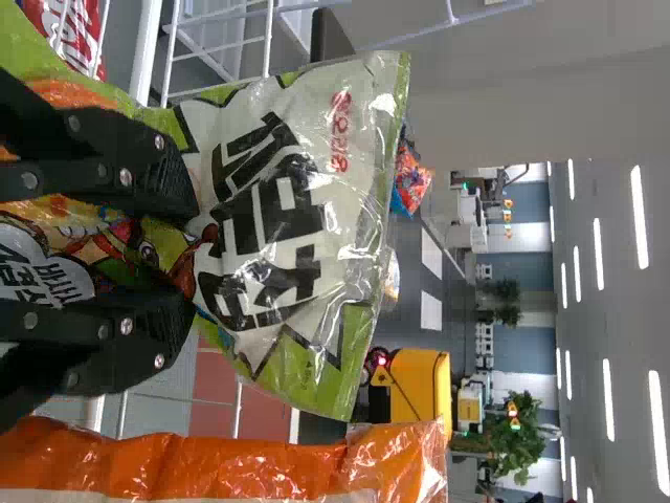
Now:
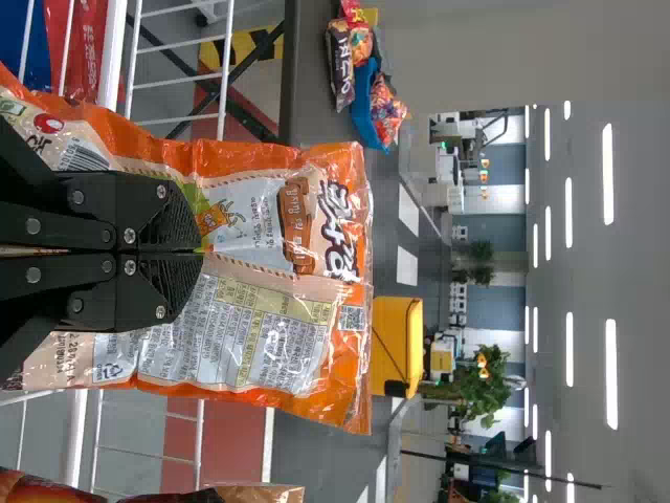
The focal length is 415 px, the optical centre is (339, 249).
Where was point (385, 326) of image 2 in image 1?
[409, 378]
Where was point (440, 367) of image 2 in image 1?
[468, 416]
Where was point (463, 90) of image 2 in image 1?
[488, 148]
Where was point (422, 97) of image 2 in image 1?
[446, 156]
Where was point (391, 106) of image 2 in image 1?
[415, 174]
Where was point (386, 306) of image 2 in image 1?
[412, 358]
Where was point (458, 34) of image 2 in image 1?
[482, 97]
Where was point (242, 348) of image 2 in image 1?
out of view
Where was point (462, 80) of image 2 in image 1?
[486, 139]
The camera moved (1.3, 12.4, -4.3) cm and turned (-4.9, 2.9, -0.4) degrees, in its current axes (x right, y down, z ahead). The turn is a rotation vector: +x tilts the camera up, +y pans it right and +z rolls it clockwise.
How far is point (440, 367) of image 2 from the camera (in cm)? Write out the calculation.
Match in image 1: (468, 416)
Lens distortion: small
Corrected for the turn = (468, 416) rotated by (4.9, -2.9, 0.4) degrees = (441, 375)
Shift in y = 375 − 367 = 8 px, too small to triangulate
Estimated depth ≈ 663.8 cm
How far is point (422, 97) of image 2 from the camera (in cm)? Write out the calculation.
Match in image 1: (446, 156)
Lens distortion: small
Corrected for the turn = (446, 156) rotated by (4.9, -2.9, 0.4) degrees = (427, 120)
Shift in y = 120 − 97 = 23 px
Pixels from centre = 120 − 249 = -129 px
Depth = (focal length × move down − pixels from centre × move ahead) / shift = (415 × 12.4 − (-129) × (-4.3)) / 23 = (5146 − 554.7) / 23 = 4591.3 / 23 = 199.6 cm
